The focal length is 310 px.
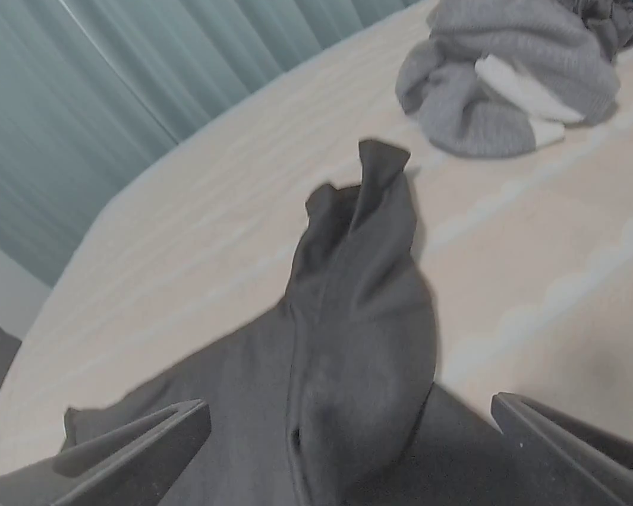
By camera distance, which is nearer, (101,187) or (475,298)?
(475,298)

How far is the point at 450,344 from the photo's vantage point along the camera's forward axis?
138 millimetres

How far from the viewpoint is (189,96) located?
4.108 feet

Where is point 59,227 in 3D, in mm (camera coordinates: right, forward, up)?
(-1595, 1599, 154)

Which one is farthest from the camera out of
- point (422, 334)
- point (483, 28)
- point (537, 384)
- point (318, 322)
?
point (483, 28)

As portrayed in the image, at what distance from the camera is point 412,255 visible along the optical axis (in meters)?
0.19

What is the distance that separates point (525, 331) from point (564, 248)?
53 millimetres

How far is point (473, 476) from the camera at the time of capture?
0.306 ft

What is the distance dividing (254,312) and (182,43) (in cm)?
137.0

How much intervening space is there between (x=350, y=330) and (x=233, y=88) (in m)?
1.39

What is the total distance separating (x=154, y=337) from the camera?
284 mm

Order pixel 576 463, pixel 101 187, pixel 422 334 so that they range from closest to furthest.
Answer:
pixel 576 463
pixel 422 334
pixel 101 187

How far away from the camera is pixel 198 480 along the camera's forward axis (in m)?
0.15

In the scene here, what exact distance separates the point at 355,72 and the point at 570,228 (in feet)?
1.66

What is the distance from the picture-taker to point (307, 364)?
166 millimetres

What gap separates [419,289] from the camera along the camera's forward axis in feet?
0.51

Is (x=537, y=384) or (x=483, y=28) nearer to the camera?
(x=537, y=384)

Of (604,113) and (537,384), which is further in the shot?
(604,113)

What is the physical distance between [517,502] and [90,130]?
5.957ft

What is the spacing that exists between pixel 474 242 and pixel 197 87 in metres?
1.43

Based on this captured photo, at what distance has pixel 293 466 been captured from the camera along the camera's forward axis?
0.13 meters

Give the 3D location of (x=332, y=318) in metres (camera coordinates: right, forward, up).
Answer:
(0.009, 0.171, -0.037)

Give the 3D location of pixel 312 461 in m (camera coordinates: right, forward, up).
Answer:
(-0.003, 0.131, -0.100)
